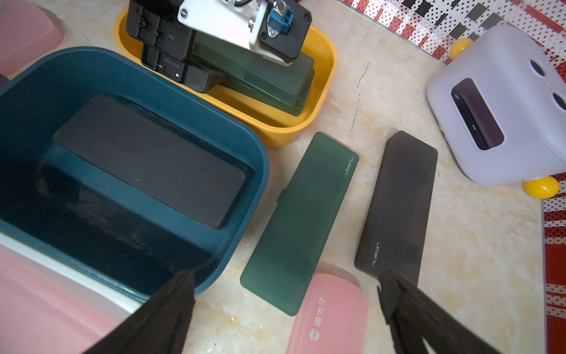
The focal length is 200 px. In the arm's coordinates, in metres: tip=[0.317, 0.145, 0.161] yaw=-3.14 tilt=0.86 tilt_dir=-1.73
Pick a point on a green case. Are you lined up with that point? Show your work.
Green case: pixel (278, 273)
Where the gripper would land if it went straight down: (263, 272)
Gap right in the picture ≈ 0.016 m
Gap up in the picture ≈ -0.001 m
Picture right, in the arm's axes = (cos(yaw), sin(yaw)) = (cos(-3.14), sin(-3.14)) = (-1.000, -0.002)
Picture up, in the arm's axes = (-sin(yaw), cos(yaw)) = (0.002, -1.000)
Move = gap right · picture right + gap up · picture up = 0.016 · (-1.000, -0.002) + (-0.001) · (0.002, -1.000) = (-0.016, 0.001) m
New position = tip + move = (0.317, 0.145) + (-0.016, 0.001) = (0.301, 0.146) m
Distance to move = √((-0.016)² + 0.001²) = 0.016 m
Lined up (within 0.02 m)? 0.016 < 0.02, so yes
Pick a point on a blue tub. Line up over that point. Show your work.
Blue tub: pixel (69, 209)
Where the gripper would land if it went straight down: (263, 272)
Gap right in the picture ≈ -0.204 m
Gap up in the picture ≈ 0.054 m
Picture right, in the arm's axes = (cos(yaw), sin(yaw)) = (cos(-3.14), sin(-3.14)) = (-1.000, -0.002)
Picture up, in the arm's axes = (-sin(yaw), cos(yaw)) = (0.002, -1.000)
Move = gap right · picture right + gap up · picture up = -0.204 · (-1.000, -0.002) + 0.054 · (0.002, -1.000) = (0.204, -0.054) m
New position = tip + move = (0.317, 0.145) + (0.204, -0.054) = (0.521, 0.091) m
Distance to move = √(0.204² + (-0.054)²) = 0.211 m
Lined up already (within 0.02 m)? 0.211 ≥ 0.02, so no
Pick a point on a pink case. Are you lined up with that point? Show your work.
Pink case: pixel (329, 327)
Where the gripper would land if it went straight down: (263, 272)
Gap right in the picture ≈ 0.075 m
Gap up in the picture ≈ -0.051 m
Picture right, in the arm's axes = (cos(yaw), sin(yaw)) = (cos(-3.14), sin(-3.14)) = (-1.000, -0.002)
Picture up, in the arm's axes = (-sin(yaw), cos(yaw)) = (0.002, -1.000)
Move = gap right · picture right + gap up · picture up = 0.075 · (-1.000, -0.002) + (-0.051) · (0.002, -1.000) = (-0.075, 0.051) m
New position = tip + move = (0.317, 0.145) + (-0.075, 0.051) = (0.242, 0.196) m
Distance to move = √((-0.075)² + 0.051²) = 0.091 m
Lined up (within 0.02 m)? 0.091 ≥ 0.02, so no
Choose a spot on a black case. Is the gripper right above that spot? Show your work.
Black case: pixel (392, 242)
Where the gripper would land if it went straight down: (263, 272)
Gap right in the picture ≈ 0.158 m
Gap up in the picture ≈ 0.032 m
Picture right, in the arm's axes = (cos(yaw), sin(yaw)) = (cos(-3.14), sin(-3.14)) = (-1.000, -0.002)
Picture up, in the arm's axes = (-sin(yaw), cos(yaw)) = (0.002, -1.000)
Move = gap right · picture right + gap up · picture up = 0.158 · (-1.000, -0.002) + 0.032 · (0.002, -1.000) = (-0.158, -0.032) m
New position = tip + move = (0.317, 0.145) + (-0.158, -0.032) = (0.159, 0.113) m
Distance to move = √((-0.158)² + (-0.032)²) = 0.161 m
Lined up (within 0.02 m)? 0.161 ≥ 0.02, so no
